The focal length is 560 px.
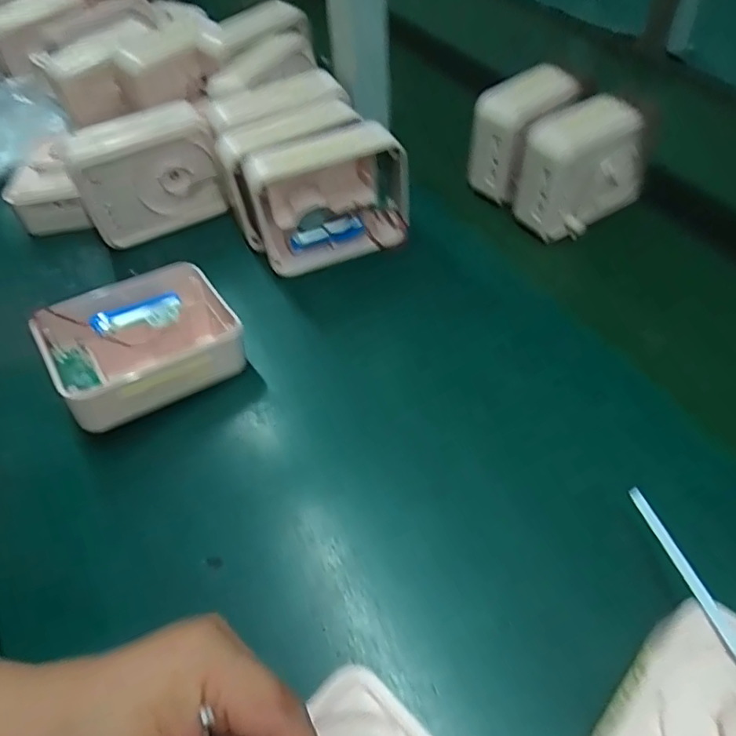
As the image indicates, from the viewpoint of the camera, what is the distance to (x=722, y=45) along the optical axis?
0.693 metres

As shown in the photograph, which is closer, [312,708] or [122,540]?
[312,708]

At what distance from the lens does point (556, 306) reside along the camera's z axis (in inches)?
19.26

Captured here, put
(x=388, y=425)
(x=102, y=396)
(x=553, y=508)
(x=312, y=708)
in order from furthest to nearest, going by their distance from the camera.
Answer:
(x=388, y=425) > (x=553, y=508) > (x=102, y=396) > (x=312, y=708)

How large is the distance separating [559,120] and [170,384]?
0.379 meters

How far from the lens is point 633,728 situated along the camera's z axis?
24.7cm

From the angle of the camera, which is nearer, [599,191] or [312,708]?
[312,708]

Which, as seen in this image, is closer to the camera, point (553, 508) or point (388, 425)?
point (553, 508)

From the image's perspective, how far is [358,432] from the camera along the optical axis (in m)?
0.462

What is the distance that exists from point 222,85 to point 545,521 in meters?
0.473

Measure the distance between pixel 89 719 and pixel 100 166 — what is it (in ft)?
1.403

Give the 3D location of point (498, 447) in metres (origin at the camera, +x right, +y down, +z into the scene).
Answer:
(0.101, 0.062, 0.437)

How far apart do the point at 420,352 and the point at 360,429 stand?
0.080 meters

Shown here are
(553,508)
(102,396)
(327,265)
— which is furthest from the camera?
(327,265)

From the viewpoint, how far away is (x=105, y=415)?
15.00 inches

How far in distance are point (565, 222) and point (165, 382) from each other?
36.8cm

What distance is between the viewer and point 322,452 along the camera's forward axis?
460 mm

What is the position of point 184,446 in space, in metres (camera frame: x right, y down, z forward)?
(-0.138, 0.059, 0.424)

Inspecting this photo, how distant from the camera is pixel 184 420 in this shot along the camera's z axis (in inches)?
16.60

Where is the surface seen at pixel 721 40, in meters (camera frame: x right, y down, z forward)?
(0.434, -0.402, 0.692)

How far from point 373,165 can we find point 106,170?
23.0cm

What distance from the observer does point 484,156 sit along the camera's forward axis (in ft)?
1.741

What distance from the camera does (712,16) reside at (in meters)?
0.687
